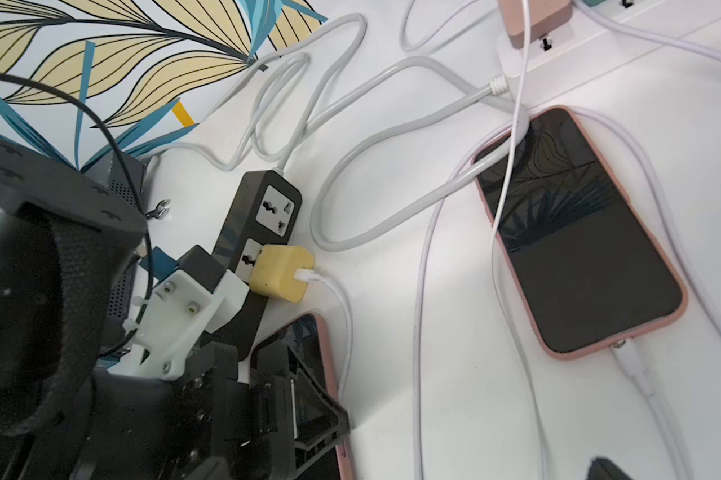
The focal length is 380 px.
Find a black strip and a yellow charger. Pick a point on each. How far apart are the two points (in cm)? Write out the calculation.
Black strip: at (265, 222), depth ≈ 33.6 cm
Yellow charger: at (280, 274), depth ≈ 30.7 cm
Offset across the image ≈ 4.8 cm
Depth offset = 33.6 - 30.7 = 2.9 cm
Distance = √(offset across the image² + depth offset²) = √(4.8² + 2.9²) = 5.6 cm
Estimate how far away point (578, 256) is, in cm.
21.5
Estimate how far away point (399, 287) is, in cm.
28.0
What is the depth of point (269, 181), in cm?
34.3
